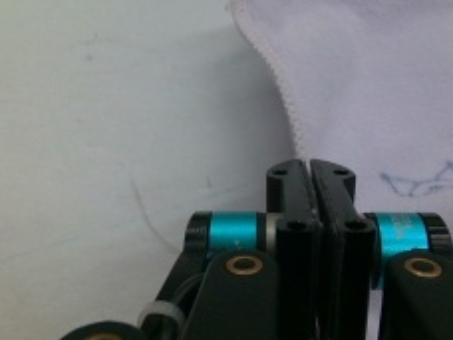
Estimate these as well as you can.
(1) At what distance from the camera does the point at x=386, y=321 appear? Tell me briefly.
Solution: Close to 0.072 m.
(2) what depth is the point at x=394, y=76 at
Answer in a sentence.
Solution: I'd say 0.162 m.
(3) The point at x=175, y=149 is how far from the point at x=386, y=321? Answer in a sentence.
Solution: It comes to 0.094 m.
